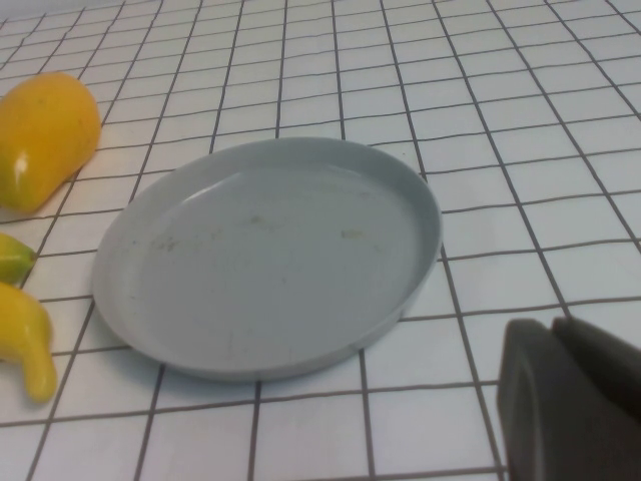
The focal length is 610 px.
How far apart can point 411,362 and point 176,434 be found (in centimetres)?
11.7

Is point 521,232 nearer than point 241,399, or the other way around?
point 241,399

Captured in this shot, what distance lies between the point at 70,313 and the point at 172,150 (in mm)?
178

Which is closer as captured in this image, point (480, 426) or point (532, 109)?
point (480, 426)

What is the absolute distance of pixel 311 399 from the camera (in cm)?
29.1

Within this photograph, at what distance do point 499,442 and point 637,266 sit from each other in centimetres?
13.8

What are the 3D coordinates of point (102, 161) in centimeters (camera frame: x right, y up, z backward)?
(-17.3, 7.3, -49.0)

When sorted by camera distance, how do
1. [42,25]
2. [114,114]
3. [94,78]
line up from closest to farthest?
[114,114] < [94,78] < [42,25]

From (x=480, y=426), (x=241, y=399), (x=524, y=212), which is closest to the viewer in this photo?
(x=480, y=426)

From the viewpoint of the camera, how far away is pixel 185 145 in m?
0.49

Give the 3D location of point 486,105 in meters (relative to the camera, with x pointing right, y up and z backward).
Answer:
(0.131, 0.116, -0.480)

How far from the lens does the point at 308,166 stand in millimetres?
428

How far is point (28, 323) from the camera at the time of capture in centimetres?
31.7

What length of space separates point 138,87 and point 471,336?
16.74 inches

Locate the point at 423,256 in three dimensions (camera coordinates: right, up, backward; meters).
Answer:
(0.059, -0.001, -0.342)

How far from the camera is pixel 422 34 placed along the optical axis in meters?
0.60

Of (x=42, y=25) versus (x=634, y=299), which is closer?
(x=634, y=299)

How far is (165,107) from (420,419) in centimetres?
38.9

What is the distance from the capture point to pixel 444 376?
0.29 metres

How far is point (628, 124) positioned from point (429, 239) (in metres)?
0.20

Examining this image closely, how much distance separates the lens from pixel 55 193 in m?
0.46

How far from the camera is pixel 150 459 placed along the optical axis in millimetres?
280

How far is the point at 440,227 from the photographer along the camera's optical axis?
0.34 meters
